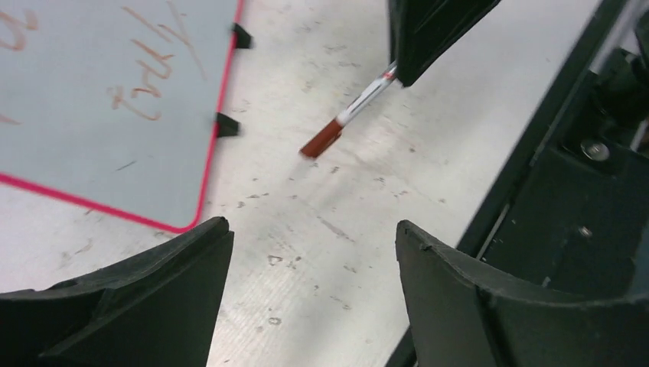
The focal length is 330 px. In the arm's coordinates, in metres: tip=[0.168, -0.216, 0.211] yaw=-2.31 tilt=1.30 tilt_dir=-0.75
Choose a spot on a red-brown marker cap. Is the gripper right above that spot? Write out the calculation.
Red-brown marker cap: pixel (330, 133)
Going straight down, the gripper lands at: (313, 284)
Error right in the picture ≈ 0.011 m
Error up in the picture ≈ 0.098 m
Picture right, in the arm's axes = (cos(yaw), sin(yaw)) = (cos(-2.31), sin(-2.31)) = (-0.674, -0.739)
Picture up, in the arm's axes = (-sin(yaw), cos(yaw)) = (0.739, -0.674)
Move = error right × picture right + error up × picture up = 0.011 × (-0.674, -0.739) + 0.098 × (0.739, -0.674) = (0.065, -0.074) m
Goal = tip + move = (0.168, -0.216) + (0.065, -0.074) = (0.233, -0.290) m
Length of the move = √(0.065² + (-0.074)²) = 0.098 m
Lined up (within 0.02 m)? 0.098 ≥ 0.02, so no
